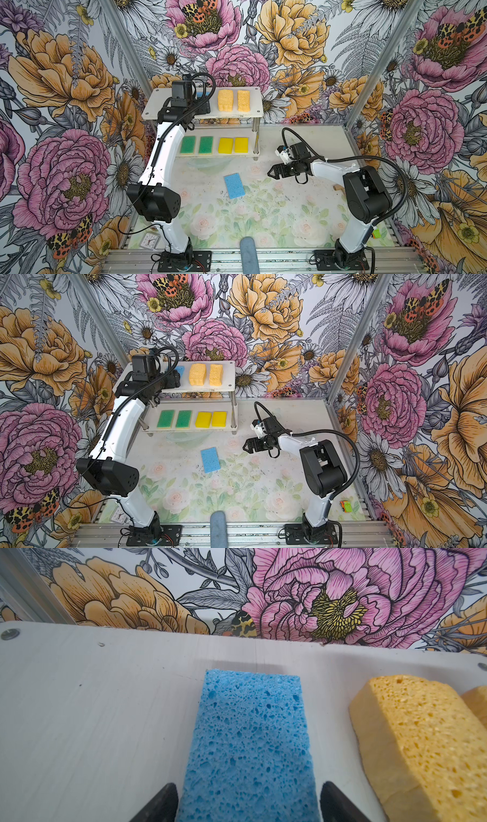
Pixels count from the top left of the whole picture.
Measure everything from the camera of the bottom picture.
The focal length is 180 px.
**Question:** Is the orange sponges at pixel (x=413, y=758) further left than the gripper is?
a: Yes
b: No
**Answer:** b

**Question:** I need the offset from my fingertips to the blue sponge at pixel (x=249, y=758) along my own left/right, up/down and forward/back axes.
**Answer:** right 0.1 centimeters; up 0.5 centimeters; forward 1.9 centimeters

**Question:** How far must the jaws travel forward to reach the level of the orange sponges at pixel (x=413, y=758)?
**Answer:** 0.9 centimeters

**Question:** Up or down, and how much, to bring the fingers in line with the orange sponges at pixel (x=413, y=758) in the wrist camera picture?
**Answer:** up 1.4 centimeters

